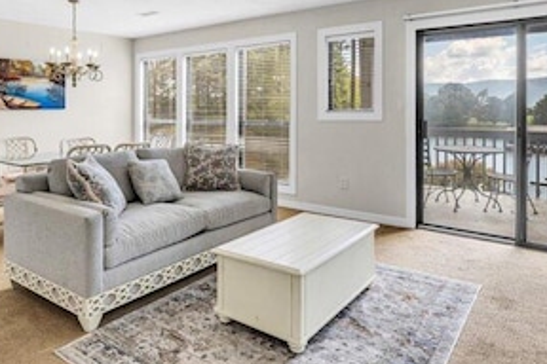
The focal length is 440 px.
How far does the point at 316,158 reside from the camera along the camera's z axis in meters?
5.22

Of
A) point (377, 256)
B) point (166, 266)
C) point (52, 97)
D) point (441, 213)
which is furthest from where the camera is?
point (52, 97)

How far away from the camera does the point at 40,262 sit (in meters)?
2.74

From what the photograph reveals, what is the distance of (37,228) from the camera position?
2725 millimetres

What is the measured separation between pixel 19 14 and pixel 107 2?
4.37ft

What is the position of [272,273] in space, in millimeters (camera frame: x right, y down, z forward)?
(-18, 446, 2398)

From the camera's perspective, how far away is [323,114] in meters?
5.05

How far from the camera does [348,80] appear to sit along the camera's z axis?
15.9 feet

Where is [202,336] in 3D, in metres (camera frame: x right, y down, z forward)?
(-0.40, 0.80, 2.52)

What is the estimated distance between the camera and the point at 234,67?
5.68 meters

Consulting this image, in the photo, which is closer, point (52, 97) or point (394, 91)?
point (394, 91)

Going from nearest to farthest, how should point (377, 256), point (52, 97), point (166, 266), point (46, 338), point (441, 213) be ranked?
point (46, 338), point (166, 266), point (377, 256), point (441, 213), point (52, 97)

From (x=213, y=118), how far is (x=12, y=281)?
3.60 meters

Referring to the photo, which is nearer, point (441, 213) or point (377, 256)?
point (377, 256)

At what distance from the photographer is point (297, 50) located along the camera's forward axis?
5.10m

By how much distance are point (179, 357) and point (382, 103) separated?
129 inches

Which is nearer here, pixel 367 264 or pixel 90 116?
pixel 367 264

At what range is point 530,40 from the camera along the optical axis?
12.7 feet

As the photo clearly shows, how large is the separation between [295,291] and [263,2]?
3.38 m

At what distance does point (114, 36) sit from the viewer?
6.41 metres

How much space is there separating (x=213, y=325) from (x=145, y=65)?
16.8 ft

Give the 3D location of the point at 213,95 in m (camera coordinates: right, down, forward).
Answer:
(-0.86, -1.26, 6.03)

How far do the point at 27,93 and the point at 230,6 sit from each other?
2.95 meters
